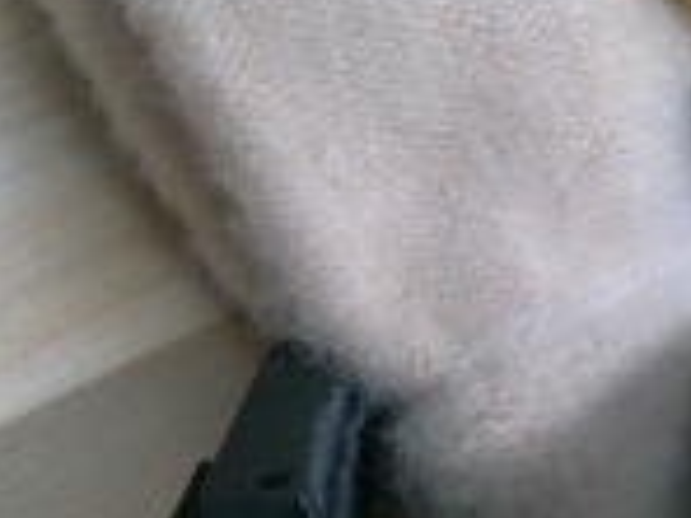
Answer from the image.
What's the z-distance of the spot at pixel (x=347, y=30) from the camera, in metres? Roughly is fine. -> Approximately 0.10 metres.
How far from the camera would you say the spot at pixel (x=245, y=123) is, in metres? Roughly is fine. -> Approximately 0.10 metres.
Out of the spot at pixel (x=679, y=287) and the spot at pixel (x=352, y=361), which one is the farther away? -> The spot at pixel (x=679, y=287).
